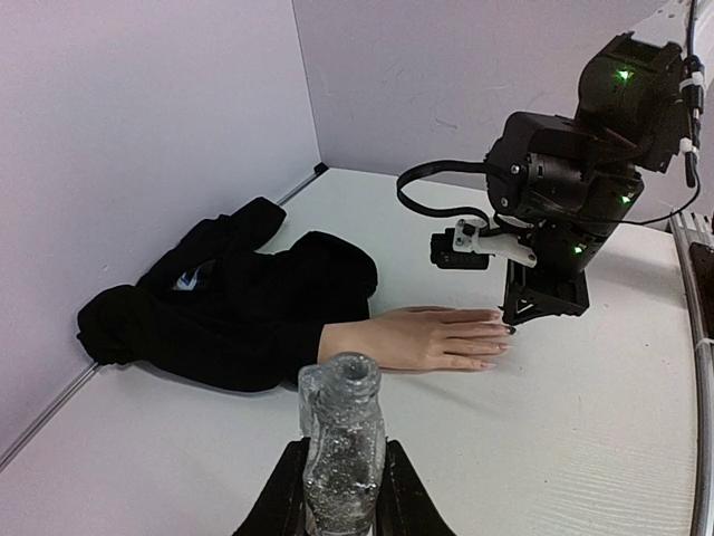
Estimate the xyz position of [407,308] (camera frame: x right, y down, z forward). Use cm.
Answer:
(6.9, 5.5, 43.1)

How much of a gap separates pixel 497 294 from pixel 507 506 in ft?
0.86

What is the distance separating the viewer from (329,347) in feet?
1.26

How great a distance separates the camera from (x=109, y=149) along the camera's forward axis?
1.441 ft

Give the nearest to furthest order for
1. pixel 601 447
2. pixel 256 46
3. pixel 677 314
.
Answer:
pixel 601 447, pixel 677 314, pixel 256 46

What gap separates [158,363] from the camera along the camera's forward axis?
40.3 centimetres

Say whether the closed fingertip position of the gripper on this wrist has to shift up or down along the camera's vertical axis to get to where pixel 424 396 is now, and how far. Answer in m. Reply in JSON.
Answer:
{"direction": "down", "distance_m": 0.085}

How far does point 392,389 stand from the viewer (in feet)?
1.23

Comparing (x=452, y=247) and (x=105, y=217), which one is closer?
(x=452, y=247)

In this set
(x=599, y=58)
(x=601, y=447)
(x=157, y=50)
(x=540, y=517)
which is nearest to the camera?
(x=599, y=58)

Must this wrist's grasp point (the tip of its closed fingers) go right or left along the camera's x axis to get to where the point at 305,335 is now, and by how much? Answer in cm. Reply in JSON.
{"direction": "left", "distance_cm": 4.4}

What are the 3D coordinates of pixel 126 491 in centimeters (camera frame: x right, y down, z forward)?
(-23.1, 24.2, 30.1)

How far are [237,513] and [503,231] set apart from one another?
0.34 m

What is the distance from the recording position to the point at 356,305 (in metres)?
0.45

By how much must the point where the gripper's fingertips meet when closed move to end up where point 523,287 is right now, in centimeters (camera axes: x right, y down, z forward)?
(14.6, -2.9, 19.7)

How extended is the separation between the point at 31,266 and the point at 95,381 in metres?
0.18

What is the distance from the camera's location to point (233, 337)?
1.326 feet

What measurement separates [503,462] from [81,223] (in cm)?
57.0

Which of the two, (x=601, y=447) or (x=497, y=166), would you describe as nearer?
(x=497, y=166)

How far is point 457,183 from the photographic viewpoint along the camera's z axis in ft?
2.28

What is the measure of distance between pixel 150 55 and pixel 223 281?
0.35 metres

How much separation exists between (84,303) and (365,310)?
397mm

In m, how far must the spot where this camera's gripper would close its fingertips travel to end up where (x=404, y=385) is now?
0.30

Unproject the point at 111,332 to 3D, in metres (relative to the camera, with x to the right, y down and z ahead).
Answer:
(-0.290, 0.088, 0.399)

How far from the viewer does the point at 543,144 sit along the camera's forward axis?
0.21 metres

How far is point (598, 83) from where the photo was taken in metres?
0.21

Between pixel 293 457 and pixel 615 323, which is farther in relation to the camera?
pixel 615 323
